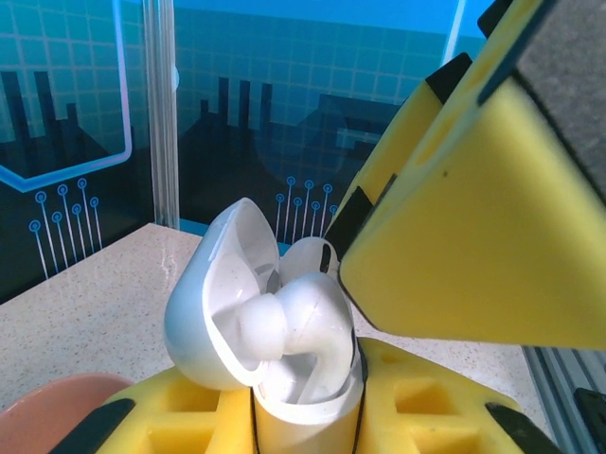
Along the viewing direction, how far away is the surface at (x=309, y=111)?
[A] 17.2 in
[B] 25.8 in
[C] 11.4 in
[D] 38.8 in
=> [B] 25.8 in
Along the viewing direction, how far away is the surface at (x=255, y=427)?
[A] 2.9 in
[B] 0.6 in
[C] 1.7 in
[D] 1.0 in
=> [A] 2.9 in
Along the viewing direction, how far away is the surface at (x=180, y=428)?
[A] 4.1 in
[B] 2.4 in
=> [B] 2.4 in
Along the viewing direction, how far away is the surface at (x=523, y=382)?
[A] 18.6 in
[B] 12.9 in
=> [A] 18.6 in
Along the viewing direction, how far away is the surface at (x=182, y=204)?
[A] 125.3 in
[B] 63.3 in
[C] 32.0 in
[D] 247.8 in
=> [C] 32.0 in
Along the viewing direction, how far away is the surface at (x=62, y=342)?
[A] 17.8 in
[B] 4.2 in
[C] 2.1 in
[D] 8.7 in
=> [A] 17.8 in
